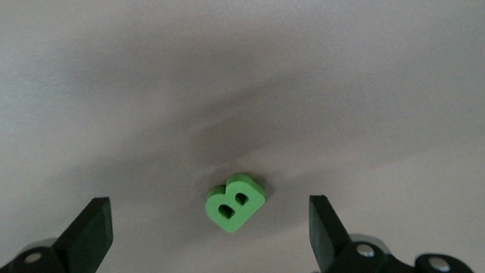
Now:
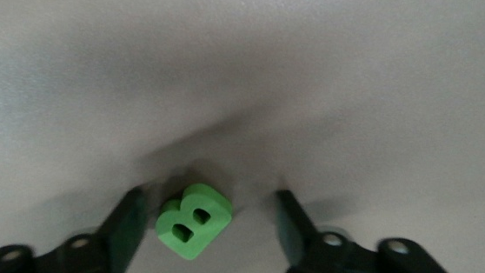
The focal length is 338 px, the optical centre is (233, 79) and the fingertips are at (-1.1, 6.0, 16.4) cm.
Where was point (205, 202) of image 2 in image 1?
[244, 188]
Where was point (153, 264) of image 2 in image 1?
[202, 236]
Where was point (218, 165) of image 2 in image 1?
[254, 159]
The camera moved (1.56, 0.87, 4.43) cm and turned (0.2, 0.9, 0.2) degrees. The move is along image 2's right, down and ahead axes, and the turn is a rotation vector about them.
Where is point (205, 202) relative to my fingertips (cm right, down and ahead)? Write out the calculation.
In image 1: (244, 188)
Lens distortion: small
With the camera's turn undone = (244, 188) rotated by (-0.2, -0.9, -0.2) degrees = (239, 189)
Parallax in x = 239 - 205 = 34 px
Pixels from centre = 239 - 233 = 6 px
Depth = (focal length * move right - pixels from centre * move ahead) / parallax = (338 * 1.56 - 6 * 4.43) / 34 = (527.28 - 26.58) / 34 = 500.7 / 34 = 14.7 cm
Right of the camera = (x - centre x) * depth / focal length = (205 - 233) * 14.7 / 338 = -1.2 cm
Down from the camera = (y - centre y) * depth / focal length = (202 - 79) * 14.7 / 338 = 5.3 cm
Offset = (right, down, depth) - fingertips = (-1.2, 5.3, 14.7) - (-1.1, 6.0, 16.4) = (-0.1, -0.7, -1.7) cm
Between the fingers? yes
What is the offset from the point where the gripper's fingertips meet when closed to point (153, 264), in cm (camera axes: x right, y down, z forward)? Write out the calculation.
In image 1: (202, 236)
Lens distortion: small
With the camera's turn undone = (202, 236) rotated by (-0.2, -0.9, -0.2) degrees = (197, 238)
Parallax in x = 197 - 153 = 44 px
Pixels from centre = 197 - 233 = -36 px
Depth = (focal length * move right - pixels from centre * move ahead) / parallax = (338 * 1.56 - (-36) * 4.43) / 44 = (527.28 - (-159.48)) / 44 = 686.76 / 44 = 15.6 cm
Right of the camera ~ -3.7 cm
Down from the camera ~ 8.7 cm
Offset = (right, down, depth) - fingertips = (-3.7, 8.7, 15.6) - (-1.1, 6.0, 16.4) = (-2.6, 2.7, -0.8) cm
Between the fingers? no
